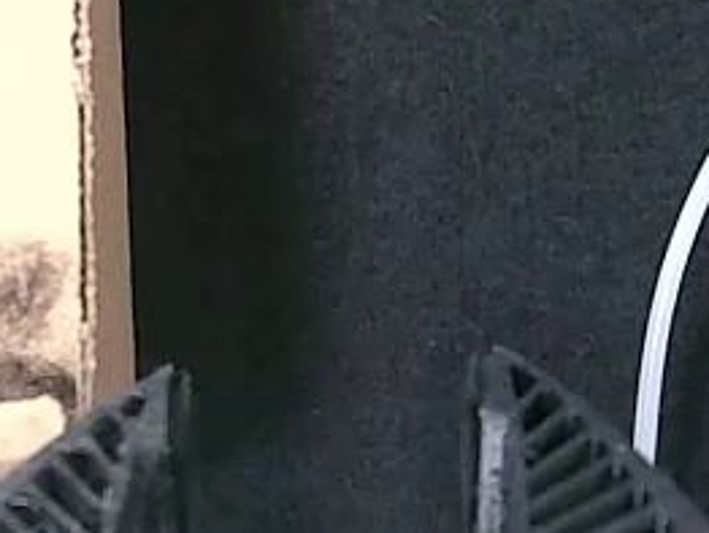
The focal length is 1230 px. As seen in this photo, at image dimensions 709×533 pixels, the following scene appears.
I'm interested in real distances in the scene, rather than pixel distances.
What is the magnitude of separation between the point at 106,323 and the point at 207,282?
4.4 cm

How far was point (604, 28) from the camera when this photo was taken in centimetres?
20.9

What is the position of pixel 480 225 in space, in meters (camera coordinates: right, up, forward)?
(0.020, 0.007, 0.198)

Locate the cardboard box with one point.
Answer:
(77, 22)

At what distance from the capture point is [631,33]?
209 mm

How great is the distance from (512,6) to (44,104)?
0.081m

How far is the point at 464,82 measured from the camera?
0.206 m

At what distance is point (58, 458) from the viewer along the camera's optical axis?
0.377ft

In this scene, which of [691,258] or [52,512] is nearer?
[52,512]

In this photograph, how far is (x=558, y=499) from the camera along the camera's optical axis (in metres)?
0.111

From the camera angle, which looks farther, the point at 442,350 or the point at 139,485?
the point at 442,350

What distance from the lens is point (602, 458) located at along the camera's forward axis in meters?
0.115

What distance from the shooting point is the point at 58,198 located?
0.648 ft

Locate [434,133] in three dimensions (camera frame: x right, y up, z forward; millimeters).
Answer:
(13, 22, 203)

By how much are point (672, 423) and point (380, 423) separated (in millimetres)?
44

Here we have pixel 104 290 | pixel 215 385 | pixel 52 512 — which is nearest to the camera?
pixel 52 512

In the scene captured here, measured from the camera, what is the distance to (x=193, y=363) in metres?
0.191
